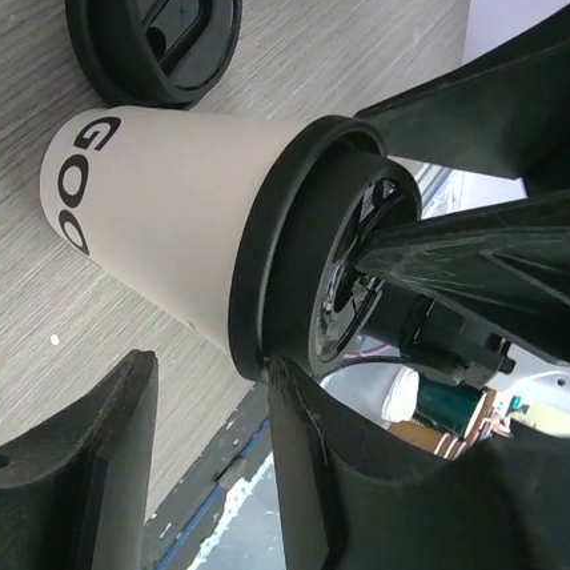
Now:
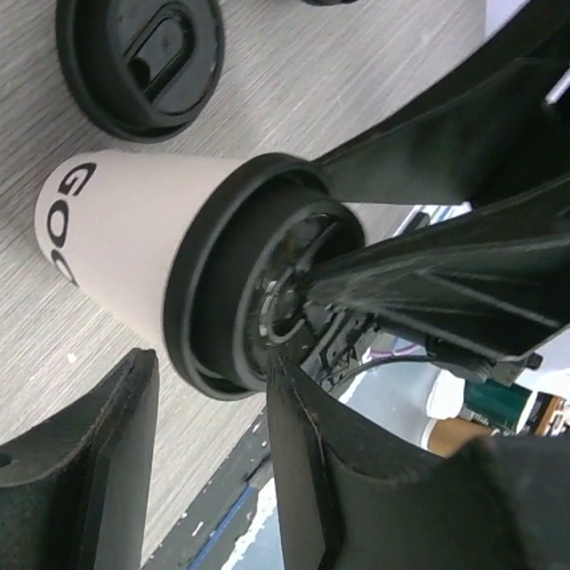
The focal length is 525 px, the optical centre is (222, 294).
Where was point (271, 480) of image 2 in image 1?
[240, 479]
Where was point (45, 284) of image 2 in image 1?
[35, 253]
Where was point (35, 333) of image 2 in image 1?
[18, 309]
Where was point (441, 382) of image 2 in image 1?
[398, 385]
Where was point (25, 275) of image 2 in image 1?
[14, 240]
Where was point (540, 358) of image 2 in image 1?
[513, 363]
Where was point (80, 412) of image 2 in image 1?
on the gripper
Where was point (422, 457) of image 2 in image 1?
on the gripper
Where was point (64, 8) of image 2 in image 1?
out of view
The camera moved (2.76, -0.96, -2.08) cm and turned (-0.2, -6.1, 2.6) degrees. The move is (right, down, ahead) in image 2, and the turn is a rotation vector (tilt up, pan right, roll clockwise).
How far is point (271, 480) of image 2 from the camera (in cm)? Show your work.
Match in image 1: (240, 479)
Lens distortion: small
Without the rotation = (240, 479) rotated by (0.2, 6.1, -2.6) degrees = (305, 477)
Disparity in x = 305 − 271 = 34 px
Pixels from centre = 305 − 222 = 83 px
Depth = (focal length × move right − pixels from centre × move ahead) ÷ disparity = (525 × 2.76 − 83 × (-2.08)) ÷ 34 = (1449 − (-172.64)) ÷ 34 = 1621.64 ÷ 34 = 47.7 cm
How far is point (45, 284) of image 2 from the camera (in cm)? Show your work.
Match in image 1: (35, 253)
Lens distortion: small
Without the rotation = (35, 253) rotated by (0.2, 6.1, -2.6) degrees = (94, 259)
Disparity in x = 94 − 45 = 49 px
Pixels from centre = 94 − 222 = -128 px
Depth = (focal length × move right − pixels from centre × move ahead) ÷ disparity = (525 × 2.76 − (-128) × (-2.08)) ÷ 49 = (1449 − 266.24) ÷ 49 = 1182.76 ÷ 49 = 24.1 cm
